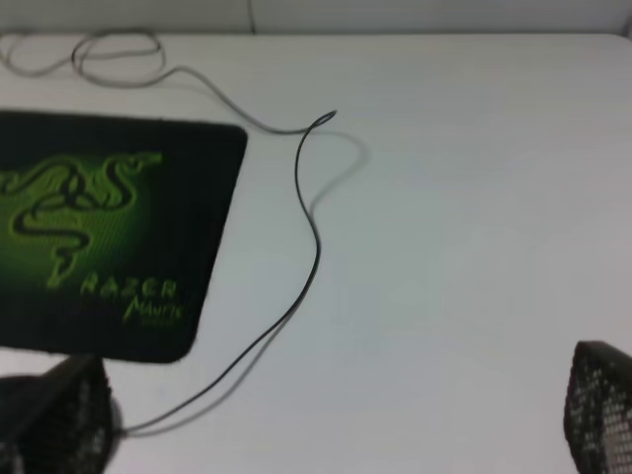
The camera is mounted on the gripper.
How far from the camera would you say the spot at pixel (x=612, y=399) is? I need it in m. Roughly 0.103 meters.
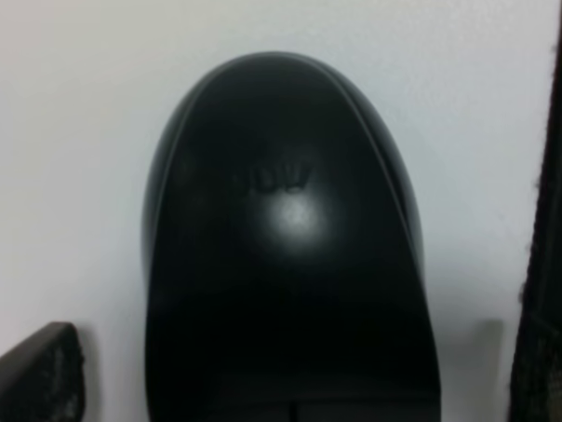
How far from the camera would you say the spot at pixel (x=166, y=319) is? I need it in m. Roughly 0.097 meters.
